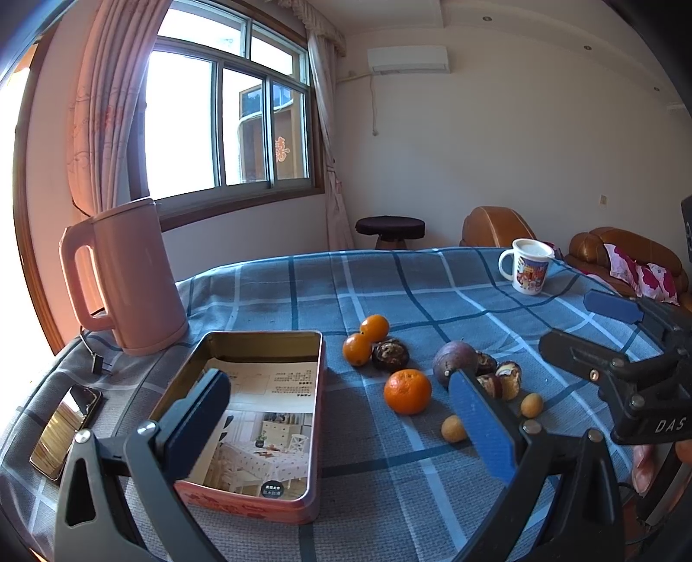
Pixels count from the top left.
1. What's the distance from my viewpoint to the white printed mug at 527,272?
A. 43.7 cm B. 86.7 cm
A
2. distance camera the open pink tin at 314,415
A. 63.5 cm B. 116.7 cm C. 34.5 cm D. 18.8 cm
D
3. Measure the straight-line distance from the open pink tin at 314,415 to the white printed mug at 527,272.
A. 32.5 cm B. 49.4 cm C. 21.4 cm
B
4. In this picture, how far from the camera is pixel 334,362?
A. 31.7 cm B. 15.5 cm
A
